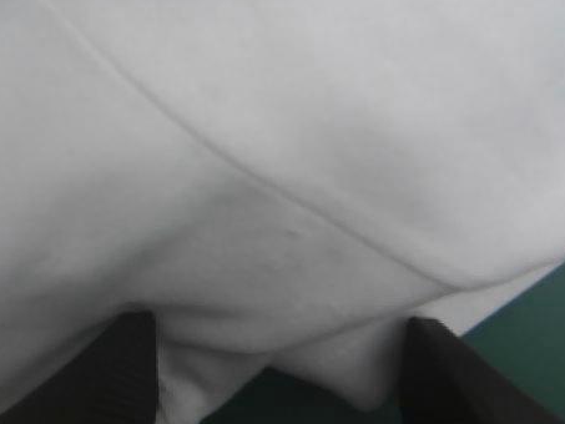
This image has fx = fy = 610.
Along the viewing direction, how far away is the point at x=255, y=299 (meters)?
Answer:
about 0.119 meters
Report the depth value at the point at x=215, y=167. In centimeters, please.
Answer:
about 11.2 centimeters
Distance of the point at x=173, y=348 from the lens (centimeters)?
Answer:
about 12.4 centimeters
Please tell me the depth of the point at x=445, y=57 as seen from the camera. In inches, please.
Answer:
about 4.6 inches
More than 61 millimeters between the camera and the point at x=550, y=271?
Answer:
yes
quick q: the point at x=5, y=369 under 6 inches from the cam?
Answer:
yes
